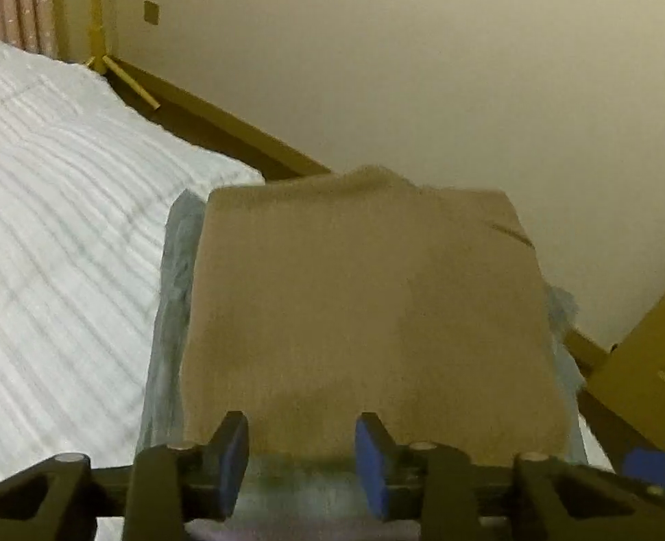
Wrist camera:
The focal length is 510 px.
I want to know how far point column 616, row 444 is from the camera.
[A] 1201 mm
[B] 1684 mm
A
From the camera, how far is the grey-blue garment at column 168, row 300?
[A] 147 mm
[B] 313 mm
B
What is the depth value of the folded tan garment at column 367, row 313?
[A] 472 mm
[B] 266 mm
B
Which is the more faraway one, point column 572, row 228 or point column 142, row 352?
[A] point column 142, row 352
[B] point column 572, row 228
B
